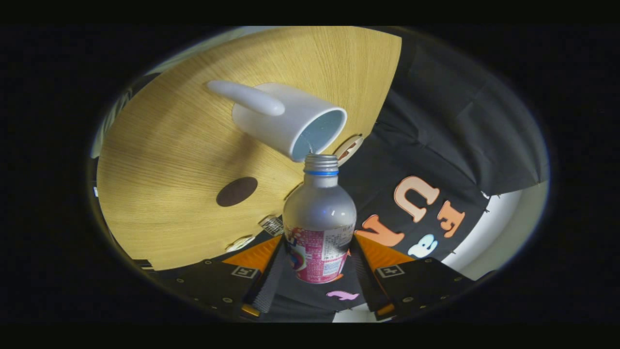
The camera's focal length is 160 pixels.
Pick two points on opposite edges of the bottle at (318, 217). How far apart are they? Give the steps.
Physical span ≈ 5.7 cm
Edges: (283, 210), (354, 226)
Span in the image = sqrt((354 - 283)^2 + (226 - 210)^2) = 73 px
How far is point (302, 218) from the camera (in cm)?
10.8
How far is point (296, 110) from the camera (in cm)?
9.4
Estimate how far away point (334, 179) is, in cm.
11.7
